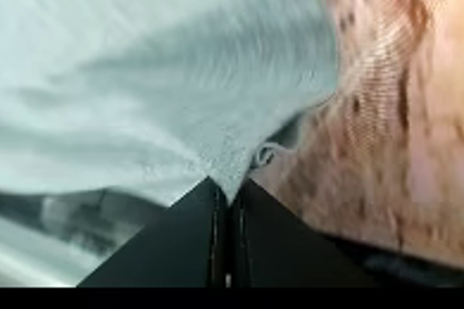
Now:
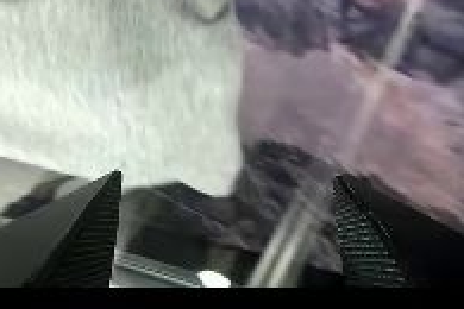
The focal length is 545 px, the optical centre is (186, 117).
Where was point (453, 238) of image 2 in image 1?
on the gripper
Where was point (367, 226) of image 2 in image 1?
on the gripper
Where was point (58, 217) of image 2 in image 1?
on the gripper
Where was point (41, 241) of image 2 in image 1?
on the gripper
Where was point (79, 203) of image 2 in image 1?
on the gripper
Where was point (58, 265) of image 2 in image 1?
on the gripper
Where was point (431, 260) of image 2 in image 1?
on the gripper
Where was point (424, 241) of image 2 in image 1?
on the gripper
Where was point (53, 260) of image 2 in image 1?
on the gripper
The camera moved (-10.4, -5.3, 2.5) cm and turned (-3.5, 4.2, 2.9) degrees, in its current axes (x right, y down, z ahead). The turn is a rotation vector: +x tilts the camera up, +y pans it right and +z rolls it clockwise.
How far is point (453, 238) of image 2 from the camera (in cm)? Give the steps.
Same point in image 1: it moves with the camera, so can't triangulate
Depth by eye ≈ 12.5 cm
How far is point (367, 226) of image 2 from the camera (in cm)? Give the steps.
Same point in image 1: it moves with the camera, so can't triangulate
Depth by eye ≈ 15.0 cm
